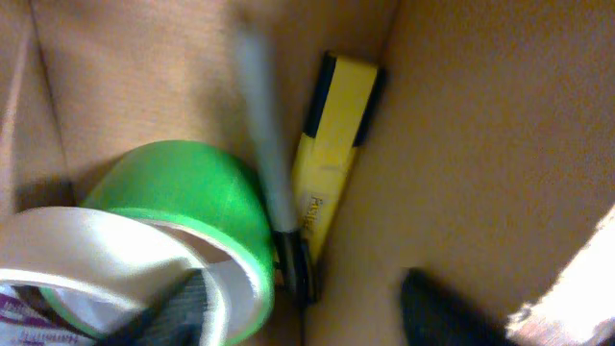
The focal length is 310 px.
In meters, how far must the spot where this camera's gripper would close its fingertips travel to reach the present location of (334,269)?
0.052

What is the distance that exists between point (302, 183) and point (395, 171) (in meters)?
0.050

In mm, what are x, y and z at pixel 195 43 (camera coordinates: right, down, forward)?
(-44, -51, 122)

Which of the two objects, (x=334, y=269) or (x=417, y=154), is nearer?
(x=417, y=154)

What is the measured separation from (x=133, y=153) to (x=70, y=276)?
74mm

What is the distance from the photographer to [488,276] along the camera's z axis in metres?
0.062

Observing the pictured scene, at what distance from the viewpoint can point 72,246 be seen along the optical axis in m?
0.080

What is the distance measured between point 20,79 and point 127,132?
4.0cm

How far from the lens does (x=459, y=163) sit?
0.072m

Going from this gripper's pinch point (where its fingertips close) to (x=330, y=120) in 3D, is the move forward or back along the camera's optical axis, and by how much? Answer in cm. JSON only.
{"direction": "forward", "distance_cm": 2.7}

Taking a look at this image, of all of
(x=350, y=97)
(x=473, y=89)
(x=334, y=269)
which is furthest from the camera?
(x=334, y=269)

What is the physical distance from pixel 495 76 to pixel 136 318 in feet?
0.292

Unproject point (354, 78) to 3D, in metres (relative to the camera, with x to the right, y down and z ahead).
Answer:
(0.017, -0.035, 0.114)

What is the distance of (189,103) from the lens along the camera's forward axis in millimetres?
136

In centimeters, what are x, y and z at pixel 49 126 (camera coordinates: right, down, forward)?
(-11.3, -2.1, 13.5)

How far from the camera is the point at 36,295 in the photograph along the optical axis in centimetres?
10.7

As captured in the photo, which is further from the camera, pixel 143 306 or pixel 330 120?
pixel 330 120

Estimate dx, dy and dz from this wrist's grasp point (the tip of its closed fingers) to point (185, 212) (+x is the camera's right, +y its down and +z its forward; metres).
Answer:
(-0.038, -0.021, 0.003)

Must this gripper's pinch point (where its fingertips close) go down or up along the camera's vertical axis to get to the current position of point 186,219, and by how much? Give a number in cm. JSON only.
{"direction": "up", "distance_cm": 1.9}

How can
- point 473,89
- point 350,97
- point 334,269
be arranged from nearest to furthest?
1. point 473,89
2. point 350,97
3. point 334,269

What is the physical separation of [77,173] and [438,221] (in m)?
0.164

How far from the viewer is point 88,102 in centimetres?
13.3

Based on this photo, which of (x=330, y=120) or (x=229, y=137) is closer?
(x=330, y=120)

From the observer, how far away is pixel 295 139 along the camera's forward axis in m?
0.146

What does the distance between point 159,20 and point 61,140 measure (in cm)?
7.6

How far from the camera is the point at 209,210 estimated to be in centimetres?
10.5

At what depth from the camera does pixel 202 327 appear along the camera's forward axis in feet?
0.307
